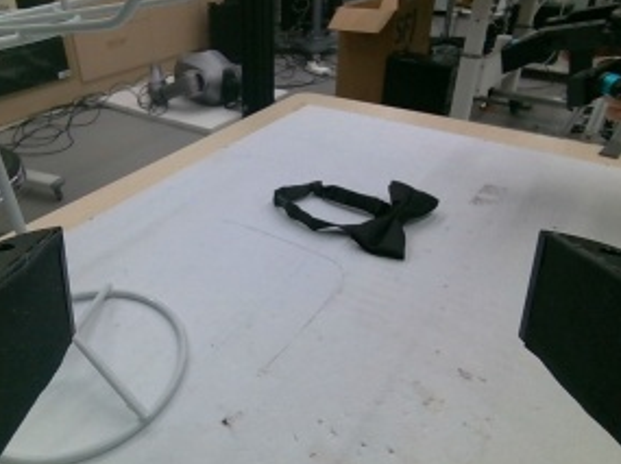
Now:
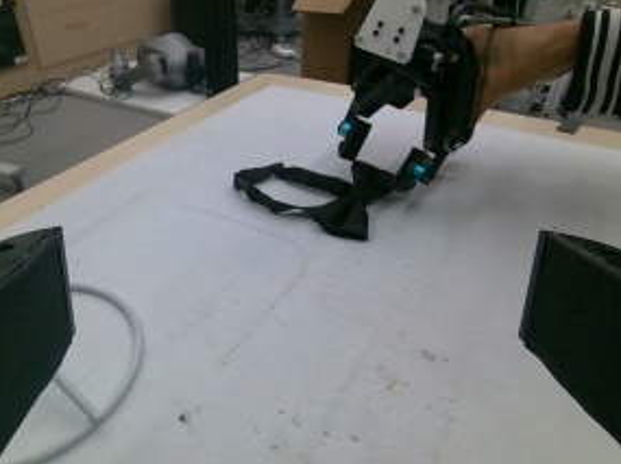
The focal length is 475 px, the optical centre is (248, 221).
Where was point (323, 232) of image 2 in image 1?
[360, 249]
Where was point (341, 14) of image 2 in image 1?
[376, 33]
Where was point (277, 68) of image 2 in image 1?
[312, 86]
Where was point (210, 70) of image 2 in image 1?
[245, 87]
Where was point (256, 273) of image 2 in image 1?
[294, 287]
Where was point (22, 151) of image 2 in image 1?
[63, 162]
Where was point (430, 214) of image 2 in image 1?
[467, 236]
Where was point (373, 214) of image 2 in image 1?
[410, 234]
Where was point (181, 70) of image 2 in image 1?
[217, 86]
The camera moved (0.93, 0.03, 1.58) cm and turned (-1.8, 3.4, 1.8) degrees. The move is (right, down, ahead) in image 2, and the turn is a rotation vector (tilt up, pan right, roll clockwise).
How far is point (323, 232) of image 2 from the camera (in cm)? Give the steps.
Match in image 1: (360, 249)
Lens distortion: small
Without the rotation = (360, 249) rotated by (1.8, -3.4, -1.8) degrees = (331, 231)
Disparity in x = 331 - 323 = 8 px, too small to triangulate
Depth by eye ≈ 38.6 cm
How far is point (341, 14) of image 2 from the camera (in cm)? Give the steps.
Match in image 1: (376, 33)
Lens distortion: small
Without the rotation = (376, 33) rotated by (1.8, -3.4, -1.8) degrees = (342, 15)
Disparity in x = 342 - 341 = 1 px, too small to triangulate
Depth by eye ≈ 214.8 cm
